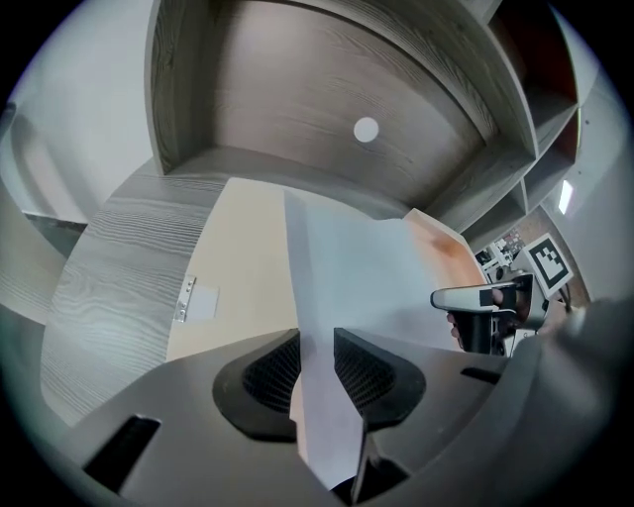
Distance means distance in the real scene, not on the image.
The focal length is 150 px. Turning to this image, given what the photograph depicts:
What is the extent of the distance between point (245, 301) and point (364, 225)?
0.18 m

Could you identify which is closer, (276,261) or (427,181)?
(276,261)

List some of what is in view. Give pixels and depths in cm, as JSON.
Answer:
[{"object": "paper", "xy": [356, 266], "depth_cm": 16.7}, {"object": "folder", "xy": [238, 258], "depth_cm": 13.1}]

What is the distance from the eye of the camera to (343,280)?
154 millimetres

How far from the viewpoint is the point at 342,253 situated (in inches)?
6.64

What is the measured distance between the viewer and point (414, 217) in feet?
0.79

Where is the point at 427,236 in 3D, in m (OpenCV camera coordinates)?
(0.255, -0.042, 0.295)

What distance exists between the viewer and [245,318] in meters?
0.11

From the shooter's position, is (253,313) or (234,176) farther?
(234,176)

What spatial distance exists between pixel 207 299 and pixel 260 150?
29.0cm

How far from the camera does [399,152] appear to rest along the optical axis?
0.879 ft

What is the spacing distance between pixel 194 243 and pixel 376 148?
0.35 meters

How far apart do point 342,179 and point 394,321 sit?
0.962 ft

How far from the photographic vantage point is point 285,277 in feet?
0.46

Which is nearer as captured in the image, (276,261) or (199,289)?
(199,289)

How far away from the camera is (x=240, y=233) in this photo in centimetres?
14.5

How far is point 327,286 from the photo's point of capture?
146 mm

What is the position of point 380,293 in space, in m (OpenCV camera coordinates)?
(0.076, 0.046, 0.164)
